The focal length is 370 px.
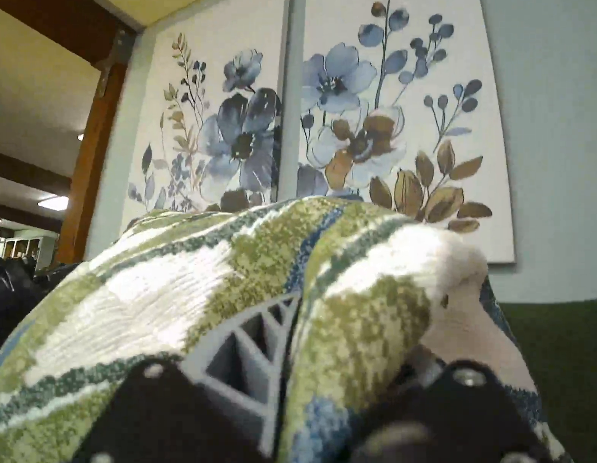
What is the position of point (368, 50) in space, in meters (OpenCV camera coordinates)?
(0.226, -0.586, 1.135)

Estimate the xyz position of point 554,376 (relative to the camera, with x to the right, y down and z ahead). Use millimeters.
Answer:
(349, 204, 466)

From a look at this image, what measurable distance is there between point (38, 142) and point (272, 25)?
3513 mm

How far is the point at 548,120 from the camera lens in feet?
2.82

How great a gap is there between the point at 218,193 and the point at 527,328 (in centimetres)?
108.1

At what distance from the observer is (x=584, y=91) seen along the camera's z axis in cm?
82.0

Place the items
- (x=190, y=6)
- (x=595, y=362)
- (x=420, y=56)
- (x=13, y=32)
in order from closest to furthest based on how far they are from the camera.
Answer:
(x=595, y=362)
(x=420, y=56)
(x=190, y=6)
(x=13, y=32)

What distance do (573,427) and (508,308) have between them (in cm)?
20.9

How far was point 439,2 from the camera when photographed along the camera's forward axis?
103.4 centimetres

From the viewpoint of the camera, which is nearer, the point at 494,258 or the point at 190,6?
the point at 494,258

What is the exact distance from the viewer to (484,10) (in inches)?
39.09

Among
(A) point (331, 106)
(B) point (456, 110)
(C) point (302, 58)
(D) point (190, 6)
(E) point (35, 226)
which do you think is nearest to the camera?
(B) point (456, 110)

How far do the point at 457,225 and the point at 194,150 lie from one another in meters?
1.04

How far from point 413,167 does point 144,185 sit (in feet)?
3.81

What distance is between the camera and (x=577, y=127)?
2.688 feet

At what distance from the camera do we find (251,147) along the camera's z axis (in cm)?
131.4

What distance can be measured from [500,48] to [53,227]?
7.20 metres

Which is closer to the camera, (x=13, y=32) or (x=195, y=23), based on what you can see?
(x=195, y=23)

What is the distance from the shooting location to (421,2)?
1.07 m

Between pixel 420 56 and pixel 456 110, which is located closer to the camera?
pixel 456 110

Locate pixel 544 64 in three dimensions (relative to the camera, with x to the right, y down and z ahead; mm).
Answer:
(667, -445, 883)

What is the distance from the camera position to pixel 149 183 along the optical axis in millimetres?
1578

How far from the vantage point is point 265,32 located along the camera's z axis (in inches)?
55.23
